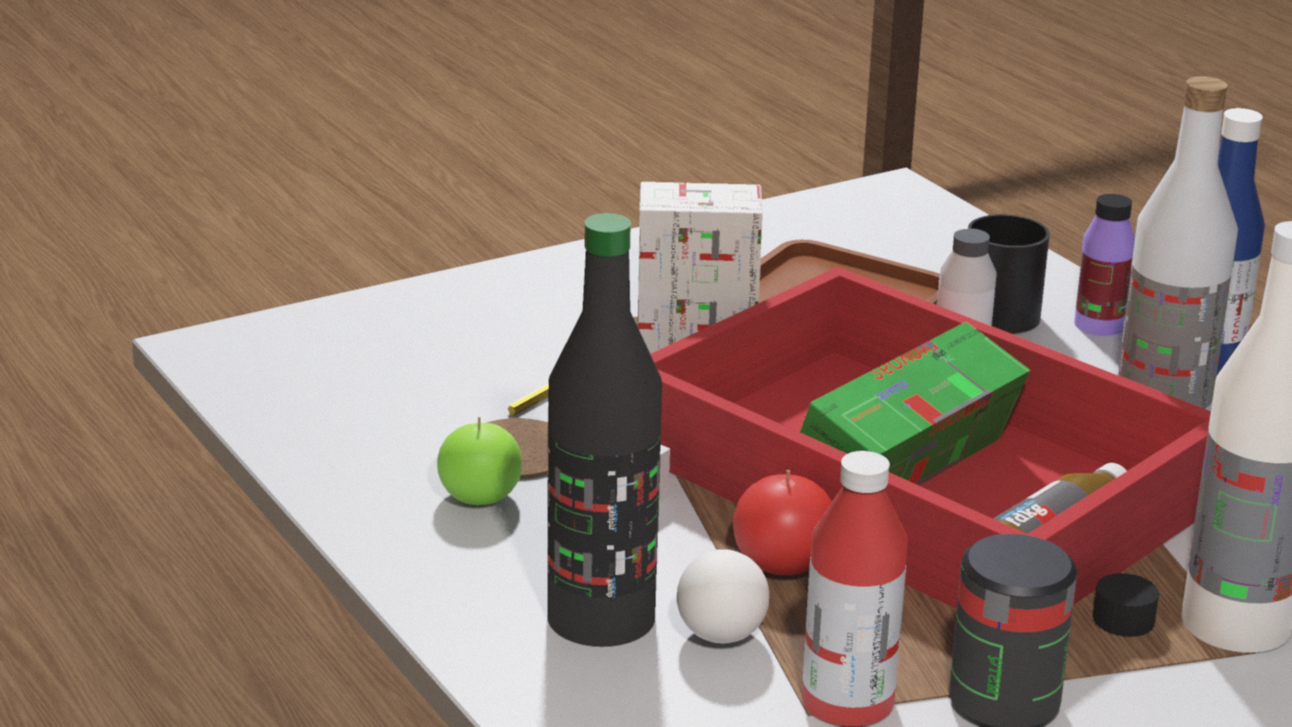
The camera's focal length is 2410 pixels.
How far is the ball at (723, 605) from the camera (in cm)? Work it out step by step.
Actual size: about 6.2 cm
Edge pixels: (723, 550), (723, 642)
Size in pixels = 642 - 550 = 92 px
Distance = focal length * actual size / size in pixels = 2410 * 6.2 / 92 = 162.4 cm
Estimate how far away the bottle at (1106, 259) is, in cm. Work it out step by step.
Actual size: about 12.6 cm
Edge pixels: (1097, 335), (1114, 194)
Size in pixels = sqrt((1114 - 1097)^2 + (335 - 194)^2) = 142 px
Distance = focal length * actual size / size in pixels = 2410 * 12.6 / 142 = 213.8 cm
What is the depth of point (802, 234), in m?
2.278
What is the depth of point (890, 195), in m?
2.368
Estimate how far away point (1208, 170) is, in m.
1.819
